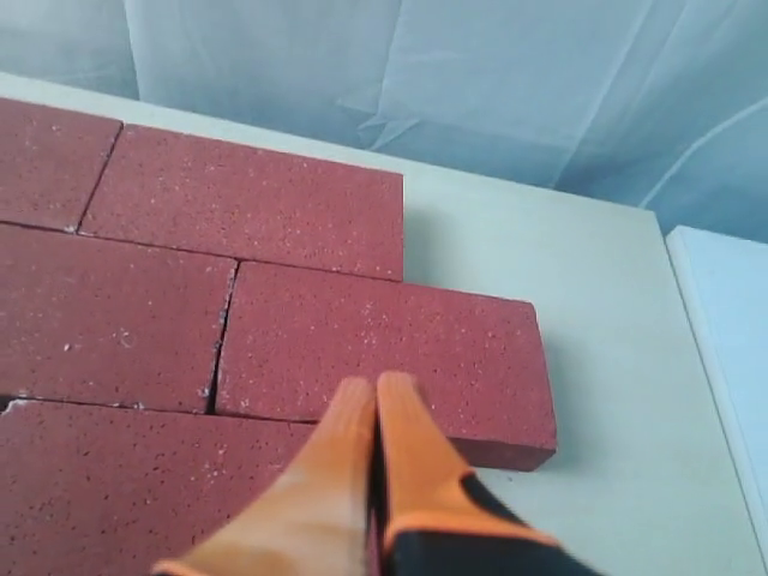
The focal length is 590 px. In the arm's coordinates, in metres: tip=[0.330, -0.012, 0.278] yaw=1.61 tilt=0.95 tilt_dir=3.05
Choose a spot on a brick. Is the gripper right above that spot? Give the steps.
Brick: at (177, 191)
Where the gripper would land: (285, 571)
Offset right in the image ≈ -0.108 m
Offset up in the image ≈ 0.257 m
Image right, in the arm's axes = (cos(yaw), sin(yaw)) = (cos(1.61), sin(1.61)) = (-0.039, 0.999)
Image up, in the arm's axes = (-sin(yaw), cos(yaw)) = (-0.999, -0.039)
Move = offset right · image right + offset up · image up = -0.108 · (-0.039, 0.999) + 0.257 · (-0.999, -0.039) = (-0.253, -0.118) m
New position = tip + move = (0.330, -0.012) + (-0.253, -0.118) = (0.077, -0.130) m
Length of the move = √((-0.253)² + (-0.118)²) = 0.279 m
Lined up (within 0.02 m)? 0.279 ≥ 0.02, so no
